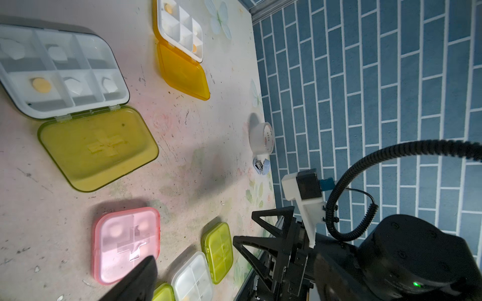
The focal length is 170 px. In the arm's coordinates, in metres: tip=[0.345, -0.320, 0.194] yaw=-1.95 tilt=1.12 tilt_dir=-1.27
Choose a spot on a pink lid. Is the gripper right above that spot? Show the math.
Pink lid: pixel (126, 231)
Going straight down, the gripper lands at: (105, 223)
Error right in the image: about 0.022 m
Error up in the image: about -0.012 m
Image right, in the arm's axes = (cos(yaw), sin(yaw)) = (cos(-1.95), sin(-1.95)) = (-0.370, -0.929)
Image up, in the arm's axes = (-sin(yaw), cos(yaw)) = (0.929, -0.370)
Move = error right * image right + error up * image up = 0.022 * (-0.370, -0.929) + (-0.012) * (0.929, -0.370) = (-0.019, -0.016) m
New position = tip + move = (0.345, -0.320) + (-0.019, -0.016) = (0.326, -0.336) m
Distance to move = sqrt((-0.019)^2 + (-0.016)^2) = 0.025 m
Lined up (within 0.02 m)? 0.025 >= 0.02, so no
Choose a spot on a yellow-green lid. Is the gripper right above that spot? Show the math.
Yellow-green lid: pixel (216, 243)
Going straight down, the gripper lands at: (105, 223)
Error right in the image: about 0.190 m
Error up in the image: about -0.069 m
Image right, in the arm's axes = (cos(yaw), sin(yaw)) = (cos(-1.95), sin(-1.95)) = (-0.370, -0.929)
Image up, in the arm's axes = (-sin(yaw), cos(yaw)) = (0.929, -0.370)
Move = error right * image right + error up * image up = 0.190 * (-0.370, -0.929) + (-0.069) * (0.929, -0.370) = (-0.134, -0.151) m
New position = tip + move = (0.345, -0.320) + (-0.134, -0.151) = (0.211, -0.471) m
Distance to move = sqrt((-0.134)^2 + (-0.151)^2) = 0.202 m
Lined up (within 0.02 m)? 0.202 >= 0.02, so no
